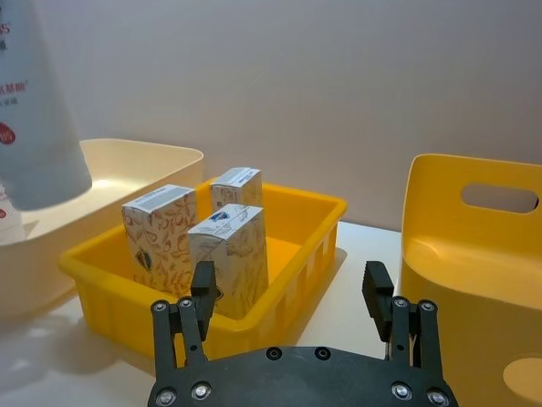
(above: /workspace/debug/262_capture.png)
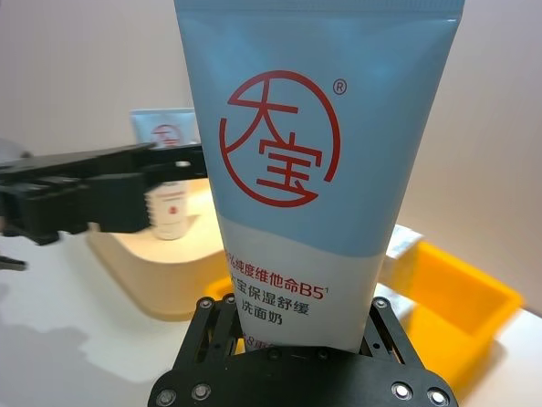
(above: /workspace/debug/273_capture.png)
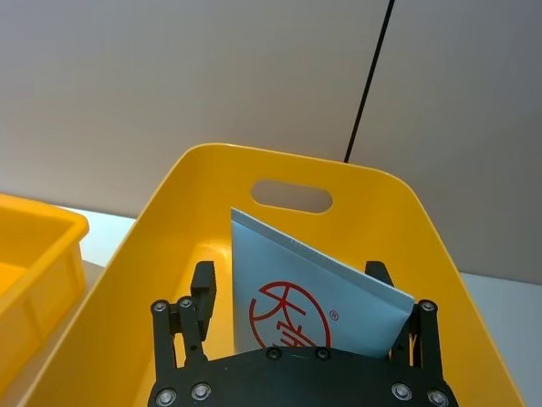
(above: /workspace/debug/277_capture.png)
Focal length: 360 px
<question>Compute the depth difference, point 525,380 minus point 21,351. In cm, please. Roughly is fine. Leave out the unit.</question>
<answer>7</answer>
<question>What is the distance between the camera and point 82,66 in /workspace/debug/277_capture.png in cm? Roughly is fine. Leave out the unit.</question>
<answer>32</answer>
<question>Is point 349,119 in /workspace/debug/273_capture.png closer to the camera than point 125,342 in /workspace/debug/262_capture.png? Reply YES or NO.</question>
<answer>YES</answer>
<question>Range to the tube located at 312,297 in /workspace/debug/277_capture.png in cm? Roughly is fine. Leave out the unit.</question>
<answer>14</answer>
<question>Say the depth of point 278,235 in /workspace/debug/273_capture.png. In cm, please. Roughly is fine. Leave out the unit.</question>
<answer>10</answer>
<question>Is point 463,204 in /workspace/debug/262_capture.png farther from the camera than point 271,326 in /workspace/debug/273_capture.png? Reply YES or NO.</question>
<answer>YES</answer>
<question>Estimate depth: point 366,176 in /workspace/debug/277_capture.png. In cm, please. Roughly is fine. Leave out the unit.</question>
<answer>34</answer>
